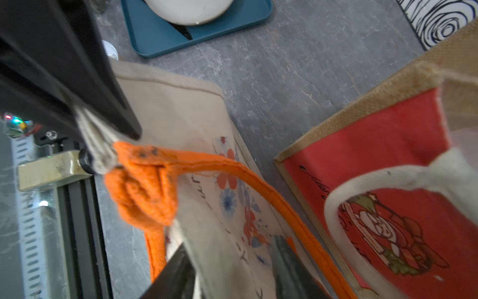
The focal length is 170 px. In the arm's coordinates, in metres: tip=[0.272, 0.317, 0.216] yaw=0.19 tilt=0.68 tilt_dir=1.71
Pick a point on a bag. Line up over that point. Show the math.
Bag: at (381, 178)
Going straight down, the gripper lands at: (230, 206)
Gap right in the image ≈ 0.098 m
Gap up in the image ≈ 0.036 m
Image right, in the arm's axes = (cos(yaw), sin(yaw)) = (cos(0.19), sin(0.19)) = (0.982, 0.189)
Image up, in the arm's axes = (-sin(yaw), cos(yaw)) = (-0.189, 0.982)
Move = gap right × image right + gap up × image up = 0.098 × (0.982, 0.189) + 0.036 × (-0.189, 0.982) = (0.089, 0.054) m
Goal = tip + move = (0.272, 0.317) + (0.089, 0.054) = (0.361, 0.371) m
Length of the move = √(0.089² + 0.054²) = 0.104 m
Lined up before moving (within 0.02 m)? 0.104 ≥ 0.02, so no
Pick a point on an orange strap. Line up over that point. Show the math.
Orange strap: at (142, 186)
Going straight down, the gripper lands at: (230, 206)
Gap right in the image ≈ -0.038 m
Gap up in the image ≈ 0.030 m
Image right, in the arm's axes = (cos(yaw), sin(yaw)) = (cos(0.19), sin(0.19)) = (0.982, 0.189)
Image up, in the arm's axes = (-sin(yaw), cos(yaw)) = (-0.189, 0.982)
Move = gap right × image right + gap up × image up = -0.038 × (0.982, 0.189) + 0.030 × (-0.189, 0.982) = (-0.043, 0.022) m
Goal = tip + move = (0.272, 0.317) + (-0.043, 0.022) = (0.229, 0.339) m
Length of the move = √((-0.043)² + 0.022²) = 0.048 m
Lined up before moving (within 0.02 m)? 0.048 ≥ 0.02, so no
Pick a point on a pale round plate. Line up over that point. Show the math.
Pale round plate: at (188, 13)
Going straight down, the gripper lands at: (230, 206)
Gap right in the image ≈ -0.094 m
Gap up in the image ≈ 0.367 m
Image right, in the arm's axes = (cos(yaw), sin(yaw)) = (cos(0.19), sin(0.19)) = (0.982, 0.189)
Image up, in the arm's axes = (-sin(yaw), cos(yaw)) = (-0.189, 0.982)
Move = gap right × image right + gap up × image up = -0.094 × (0.982, 0.189) + 0.367 × (-0.189, 0.982) = (-0.162, 0.343) m
Goal = tip + move = (0.272, 0.317) + (-0.162, 0.343) = (0.110, 0.660) m
Length of the move = √((-0.162)² + 0.343²) = 0.379 m
Lined up before moving (within 0.02 m)? 0.379 ≥ 0.02, so no
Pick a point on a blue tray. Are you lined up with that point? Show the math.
Blue tray: at (155, 37)
Going straight down, the gripper lands at: (230, 206)
Gap right in the image ≈ -0.163 m
Gap up in the image ≈ 0.317 m
Image right, in the arm's axes = (cos(yaw), sin(yaw)) = (cos(0.19), sin(0.19)) = (0.982, 0.189)
Image up, in the arm's axes = (-sin(yaw), cos(yaw)) = (-0.189, 0.982)
Move = gap right × image right + gap up × image up = -0.163 × (0.982, 0.189) + 0.317 × (-0.189, 0.982) = (-0.220, 0.280) m
Goal = tip + move = (0.272, 0.317) + (-0.220, 0.280) = (0.052, 0.597) m
Length of the move = √((-0.220)² + 0.280²) = 0.356 m
Lined up (within 0.02 m)? 0.356 ≥ 0.02, so no
